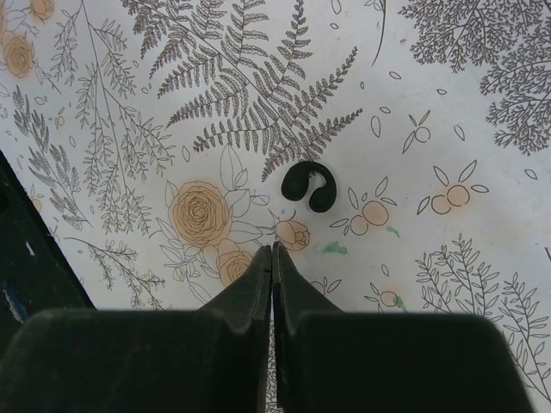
### Tell me the distance from the viewpoint to the spot at pixel 306,201.
Maybe 174 mm.

### What depth would a depth sensor at the camera report for the black earbud seen at 295,182?
Somewhere near 162 mm.

### Guess how far the spot at pixel 232,178 is from the lens.
Somewhere near 187 mm.

